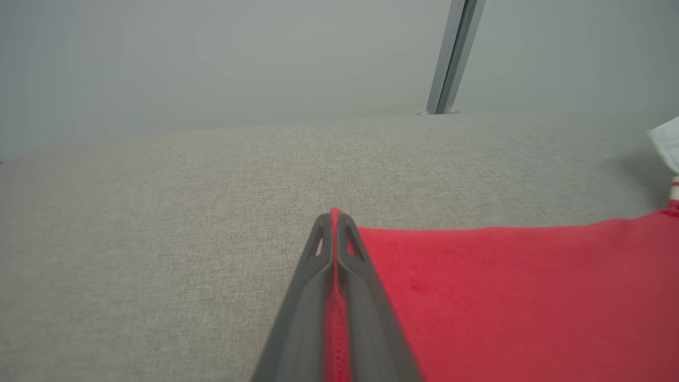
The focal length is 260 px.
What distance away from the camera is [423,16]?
0.46m

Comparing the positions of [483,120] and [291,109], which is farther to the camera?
[291,109]

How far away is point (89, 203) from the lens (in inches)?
7.24

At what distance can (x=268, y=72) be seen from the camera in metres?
0.47

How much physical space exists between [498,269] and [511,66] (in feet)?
2.02

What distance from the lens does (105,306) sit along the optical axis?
0.411 ft

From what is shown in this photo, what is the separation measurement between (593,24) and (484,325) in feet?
2.47

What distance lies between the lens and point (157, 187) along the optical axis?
0.648ft

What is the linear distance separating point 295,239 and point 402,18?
0.48 meters

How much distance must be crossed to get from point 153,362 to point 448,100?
65.7 centimetres

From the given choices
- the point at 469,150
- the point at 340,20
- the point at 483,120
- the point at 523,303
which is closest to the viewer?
the point at 523,303

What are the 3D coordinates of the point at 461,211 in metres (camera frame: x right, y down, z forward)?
(0.080, 0.006, 0.170)

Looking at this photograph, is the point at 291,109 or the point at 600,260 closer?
the point at 600,260

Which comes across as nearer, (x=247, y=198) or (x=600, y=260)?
(x=600, y=260)

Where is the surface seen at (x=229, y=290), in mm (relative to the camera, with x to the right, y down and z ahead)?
(-56, 44, 131)

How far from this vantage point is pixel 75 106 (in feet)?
1.41

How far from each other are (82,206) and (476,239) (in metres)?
0.27

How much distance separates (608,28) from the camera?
0.52 meters

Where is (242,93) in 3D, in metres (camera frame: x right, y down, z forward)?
(-0.181, -0.205, 0.480)

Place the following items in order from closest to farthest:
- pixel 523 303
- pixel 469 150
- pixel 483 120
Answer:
1. pixel 523 303
2. pixel 469 150
3. pixel 483 120

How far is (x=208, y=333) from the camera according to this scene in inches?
4.57

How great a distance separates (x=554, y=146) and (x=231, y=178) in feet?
0.94

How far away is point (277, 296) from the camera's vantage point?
12.9cm
